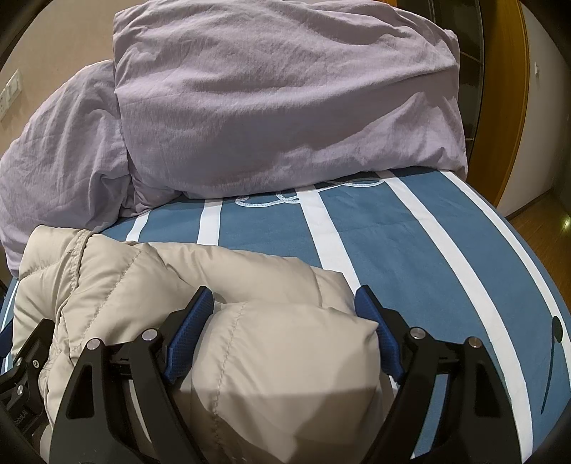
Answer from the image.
Question: What's the length of the vector from pixel (311, 246) to the striped sheet at (410, 242)? Answer in cm. Just the number.
Answer: 10.7

Question: Assess if pixel (415, 224) is at a larger distance from the camera than pixel (123, 236).
Answer: No

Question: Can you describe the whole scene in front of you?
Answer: A crumpled cream-coloured piece of fabric is close to the camera, between black gripper fingers with blue pads. Behind it is a bed-like surface covered in blue cloth with white stripes, with greyish-mauve fabric draped along the far side. A brown wooden panel and a pale wall can be seen in the background.

Question: Quick one: depth of pixel (386, 250)? Answer in cm. Just the number.
Answer: 20.2

Question: What depth would a depth sensor at the camera report for the striped sheet at (410, 242)? Answer in cm. Just the number.
Answer: 20.4

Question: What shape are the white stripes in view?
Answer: They are long, narrow straight bands.

